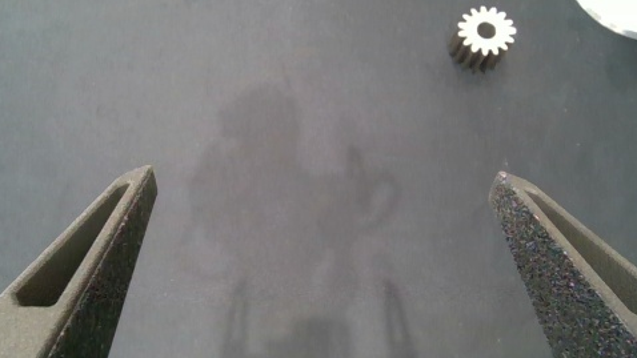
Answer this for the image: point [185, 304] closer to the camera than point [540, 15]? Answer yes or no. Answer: Yes
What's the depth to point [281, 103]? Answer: 35.1 centimetres
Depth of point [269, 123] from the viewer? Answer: 34.6 centimetres
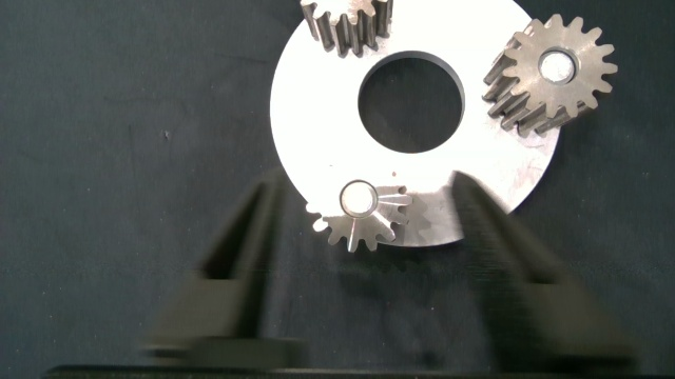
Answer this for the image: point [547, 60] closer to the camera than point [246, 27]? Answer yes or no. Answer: Yes
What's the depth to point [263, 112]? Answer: 18.0 centimetres
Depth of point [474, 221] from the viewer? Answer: 10.2 centimetres
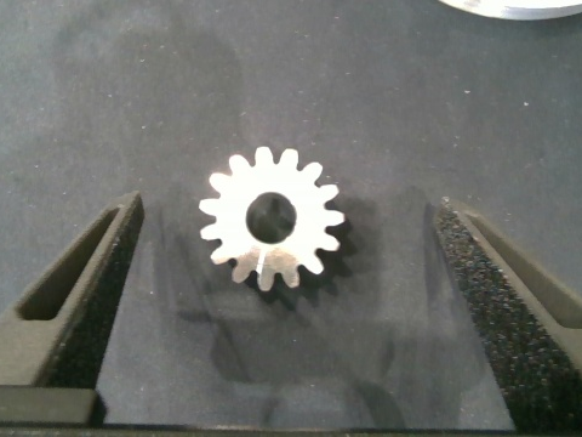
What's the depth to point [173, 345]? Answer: 13.7 centimetres
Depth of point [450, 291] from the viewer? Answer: 14.5 centimetres
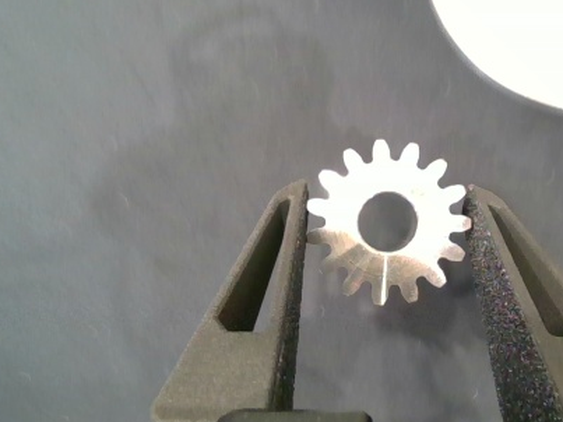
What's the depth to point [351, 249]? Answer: 11.0 centimetres
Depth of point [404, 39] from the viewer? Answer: 18.4 centimetres
